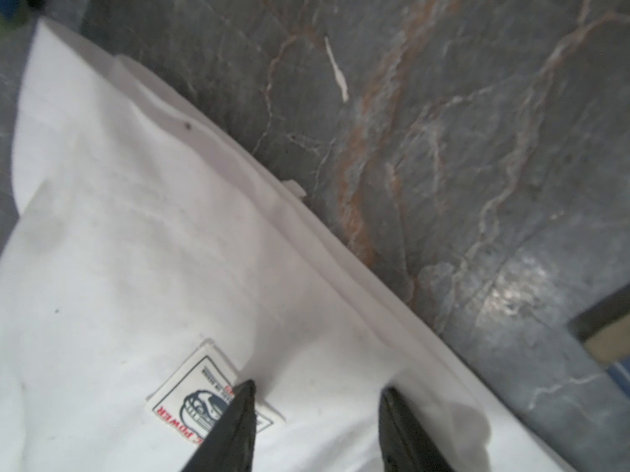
Q: How much should the end effector move right or left, up or down, and forward or back to get to the white cloth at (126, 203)? Round it.
A: 6 cm to the left; 6 cm up; 2 cm forward
Q: Exercise: find the lateral displacement from the fingertips to the small label. Round it.
A: 5 cm to the left
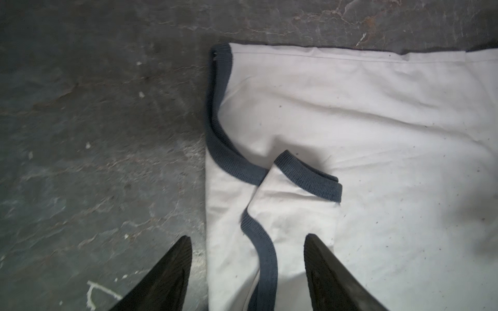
Q: How much should the end effector move right or left, up or down, and forward or back to get to the white cloth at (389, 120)? Round it.
A: 16 cm to the right; 3 cm up; 13 cm forward
